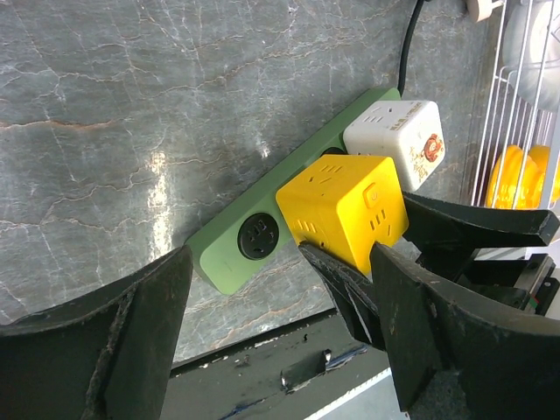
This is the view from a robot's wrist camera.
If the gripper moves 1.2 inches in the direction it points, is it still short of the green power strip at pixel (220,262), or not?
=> Yes.
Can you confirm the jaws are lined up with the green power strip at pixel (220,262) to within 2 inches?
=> No.
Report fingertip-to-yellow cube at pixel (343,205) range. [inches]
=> 2.4
